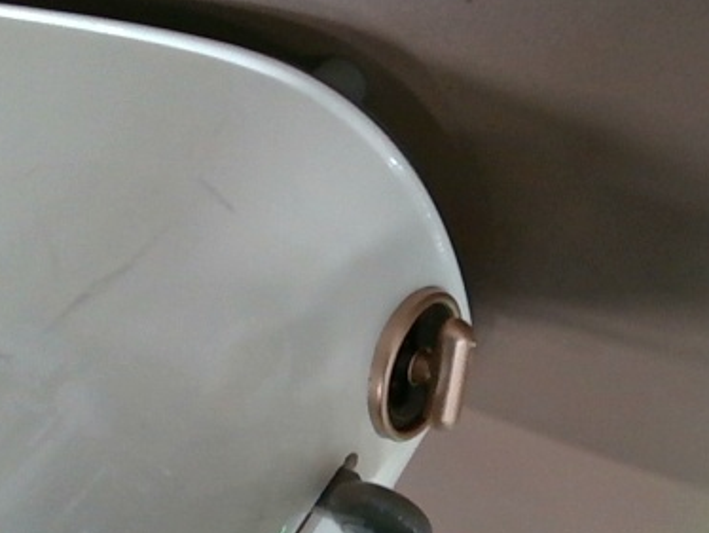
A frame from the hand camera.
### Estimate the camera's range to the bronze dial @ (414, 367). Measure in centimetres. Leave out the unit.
17.5

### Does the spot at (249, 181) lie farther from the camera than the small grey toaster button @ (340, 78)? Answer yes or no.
no

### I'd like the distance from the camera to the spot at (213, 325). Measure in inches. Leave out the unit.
5.6

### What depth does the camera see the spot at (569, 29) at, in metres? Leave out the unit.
0.142

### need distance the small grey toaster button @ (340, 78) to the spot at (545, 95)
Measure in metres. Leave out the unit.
0.053

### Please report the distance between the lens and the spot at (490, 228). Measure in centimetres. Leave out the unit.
19.8

